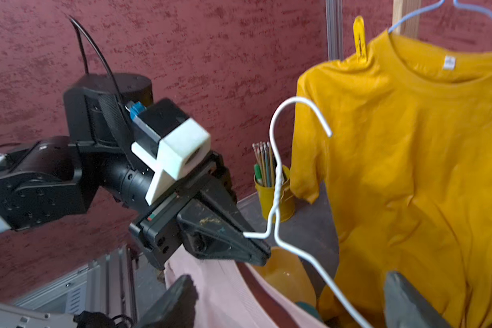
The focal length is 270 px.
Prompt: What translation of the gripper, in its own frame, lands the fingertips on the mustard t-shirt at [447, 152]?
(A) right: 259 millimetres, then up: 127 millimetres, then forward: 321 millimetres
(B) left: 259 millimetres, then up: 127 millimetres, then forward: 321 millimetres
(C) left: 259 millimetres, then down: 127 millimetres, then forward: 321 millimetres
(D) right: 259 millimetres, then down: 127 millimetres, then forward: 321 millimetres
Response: (D)

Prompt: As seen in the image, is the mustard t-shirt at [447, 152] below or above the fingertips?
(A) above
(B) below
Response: (A)

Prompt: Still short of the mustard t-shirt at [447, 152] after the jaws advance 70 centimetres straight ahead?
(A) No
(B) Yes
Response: (A)

